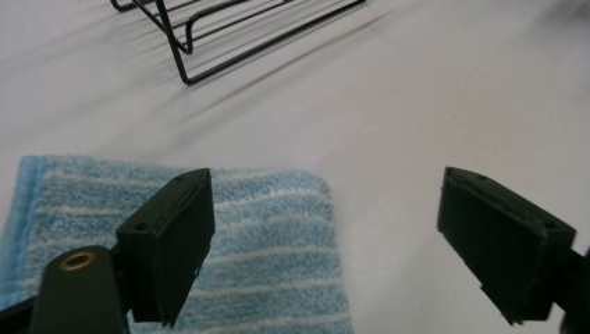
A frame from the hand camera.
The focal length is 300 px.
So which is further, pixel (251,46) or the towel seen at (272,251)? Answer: Pixel (251,46)
